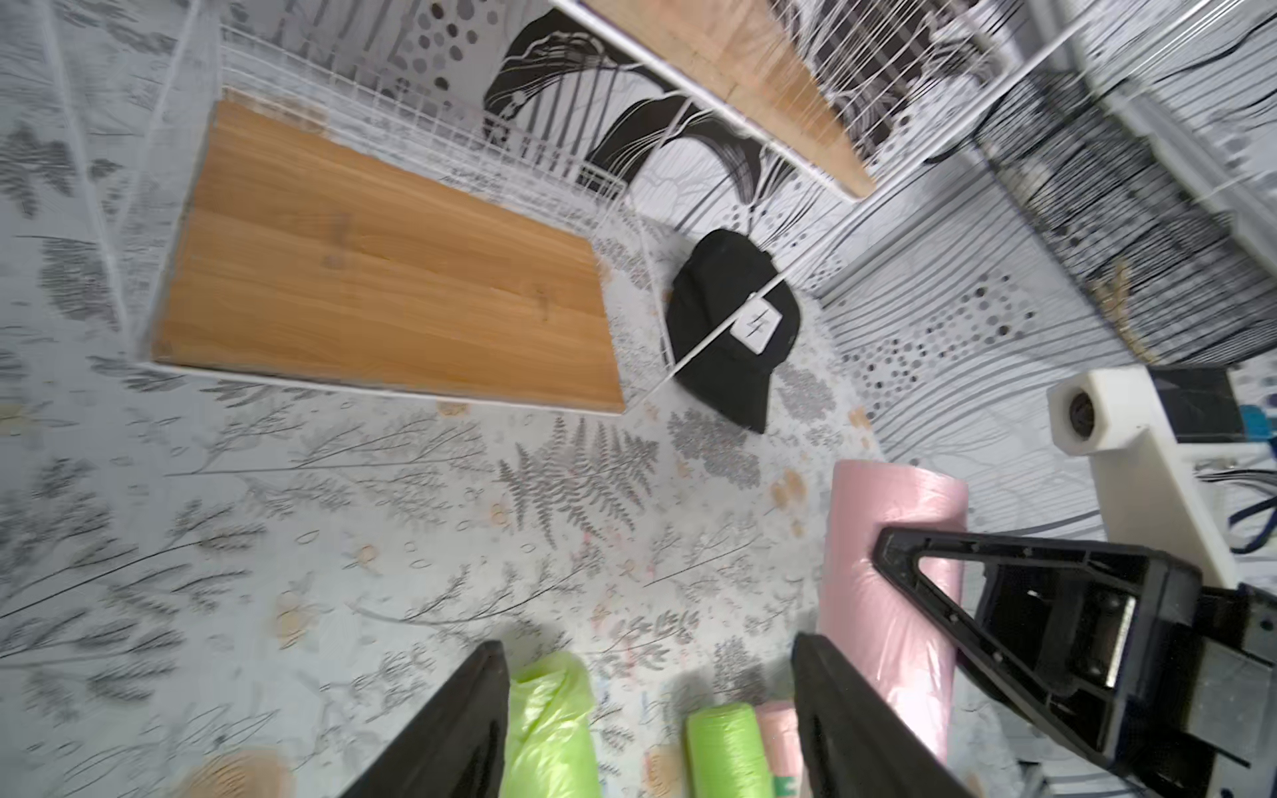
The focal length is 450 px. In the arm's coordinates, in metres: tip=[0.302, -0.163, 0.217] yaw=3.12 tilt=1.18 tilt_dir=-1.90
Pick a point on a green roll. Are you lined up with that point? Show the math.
Green roll: at (725, 741)
Going straight down, the gripper lands at: (407, 705)
Gap right in the image ≈ 0.193 m
Gap up in the image ≈ -0.014 m
Image right, in the arm's axes = (cos(yaw), sin(yaw)) = (cos(3.12), sin(3.12)) = (-1.000, 0.022)
Image up, in the arm's axes = (-sin(yaw), cos(yaw)) = (-0.022, -1.000)
Move = gap right × image right + gap up × image up = 0.193 × (-1.000, 0.022) + (-0.014) × (-0.022, -1.000) = (-0.193, 0.018) m
New position = tip + move = (0.302, -0.163) + (-0.193, 0.018) = (0.109, -0.145) m
Distance to move = √((-0.193)² + 0.018²) = 0.194 m
Lined up (within 0.02 m)? 0.194 ≥ 0.02, so no
